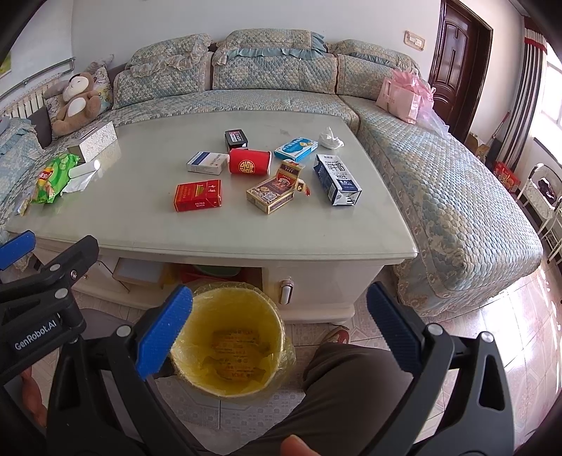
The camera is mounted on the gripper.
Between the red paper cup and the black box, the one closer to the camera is the red paper cup.
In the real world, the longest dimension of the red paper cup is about 85 mm.
